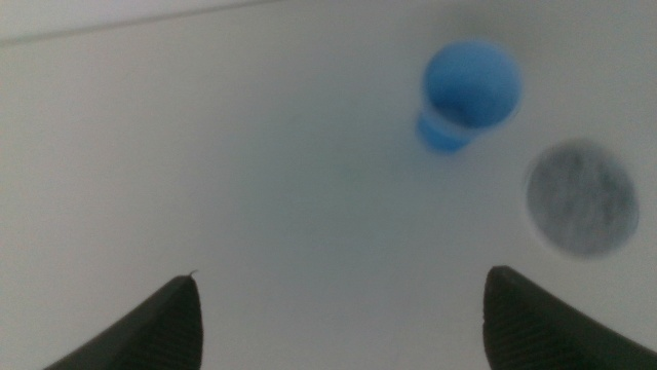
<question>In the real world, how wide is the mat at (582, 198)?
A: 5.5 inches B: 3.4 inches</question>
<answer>B: 3.4 inches</answer>
